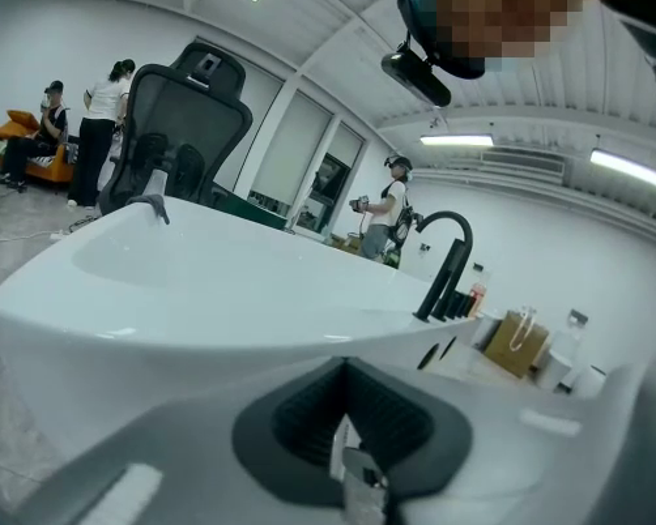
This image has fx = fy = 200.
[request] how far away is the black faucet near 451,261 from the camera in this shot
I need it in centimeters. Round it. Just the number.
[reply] 36
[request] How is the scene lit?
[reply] Brightly, with ceiling strip lights on
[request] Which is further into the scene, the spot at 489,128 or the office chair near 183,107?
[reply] spot at 489,128
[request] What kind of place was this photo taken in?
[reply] It is a white-walled indoor room with a ribbed white ceiling and several people in the background.
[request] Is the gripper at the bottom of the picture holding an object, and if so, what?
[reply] No object is clearly held
